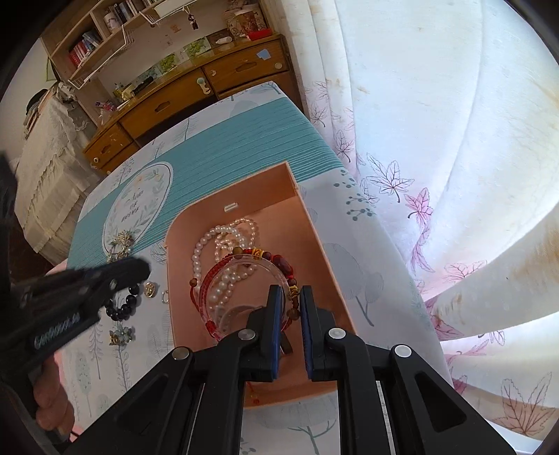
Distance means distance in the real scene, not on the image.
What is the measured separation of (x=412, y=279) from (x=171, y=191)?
1.109ft

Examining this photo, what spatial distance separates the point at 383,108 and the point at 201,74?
82.5cm

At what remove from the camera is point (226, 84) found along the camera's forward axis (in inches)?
28.21

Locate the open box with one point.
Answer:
(316,241)

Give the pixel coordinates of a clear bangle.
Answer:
(241, 290)

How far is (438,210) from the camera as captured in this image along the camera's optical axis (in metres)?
0.197

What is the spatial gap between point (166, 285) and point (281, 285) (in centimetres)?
16.7

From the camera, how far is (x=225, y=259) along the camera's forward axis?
0.134m

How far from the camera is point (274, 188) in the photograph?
204 millimetres

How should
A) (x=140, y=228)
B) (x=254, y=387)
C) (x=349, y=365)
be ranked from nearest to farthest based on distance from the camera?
(x=349, y=365)
(x=254, y=387)
(x=140, y=228)

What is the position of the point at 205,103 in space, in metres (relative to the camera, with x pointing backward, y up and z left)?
(-0.774, 0.625, 0.376)

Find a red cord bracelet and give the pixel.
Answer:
(275, 261)

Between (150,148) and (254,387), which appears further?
(150,148)

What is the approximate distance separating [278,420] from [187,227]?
7.84 inches

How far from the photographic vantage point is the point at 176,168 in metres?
0.321

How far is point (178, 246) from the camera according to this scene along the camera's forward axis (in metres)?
0.192

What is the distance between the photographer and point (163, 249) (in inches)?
9.55

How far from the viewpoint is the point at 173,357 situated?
0.204ft

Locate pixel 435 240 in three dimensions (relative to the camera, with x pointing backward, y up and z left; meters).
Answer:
(-0.214, 0.001, -0.176)

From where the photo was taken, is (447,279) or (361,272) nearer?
(361,272)
